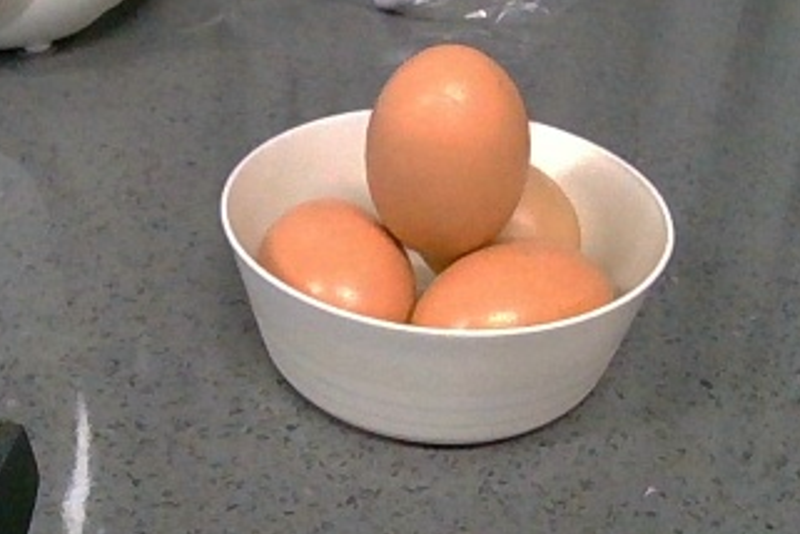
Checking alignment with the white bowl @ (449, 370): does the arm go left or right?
right
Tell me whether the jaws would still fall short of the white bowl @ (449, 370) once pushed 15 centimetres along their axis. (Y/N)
N
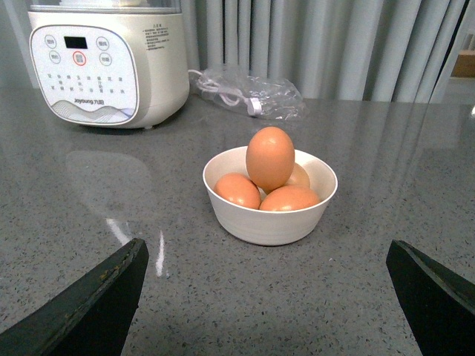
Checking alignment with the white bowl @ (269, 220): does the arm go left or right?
right
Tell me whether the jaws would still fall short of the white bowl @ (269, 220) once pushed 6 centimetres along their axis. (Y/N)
Y
